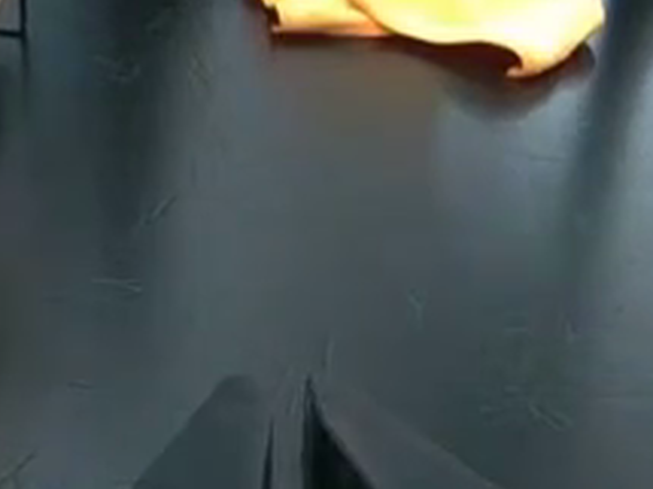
[INFO] viewer distance to point x=472, y=19: 55.6 centimetres
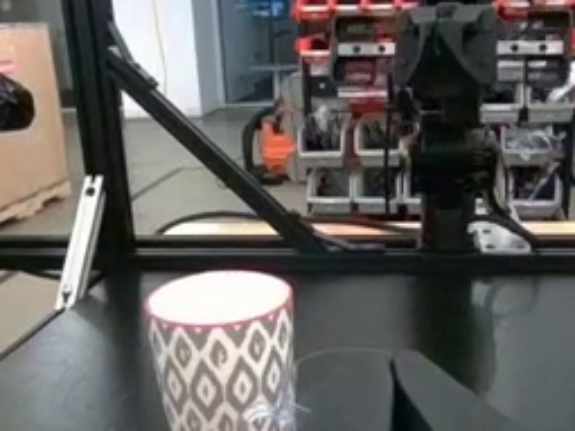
[INFO] viewer distance to point x=508, y=393: 45.5 centimetres
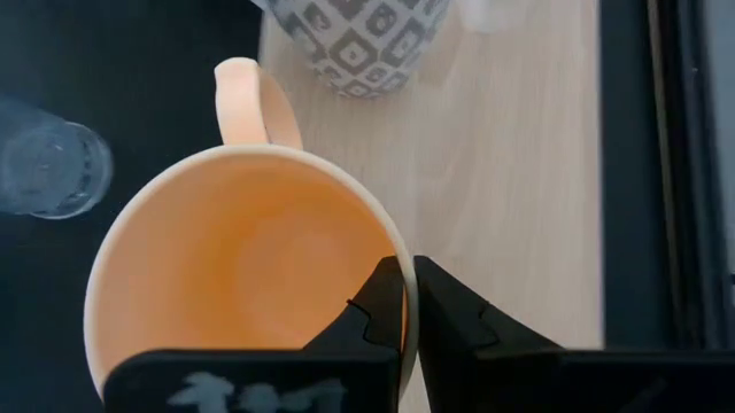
[INFO] viewer distance to point x=649, y=318: 22.4 centimetres
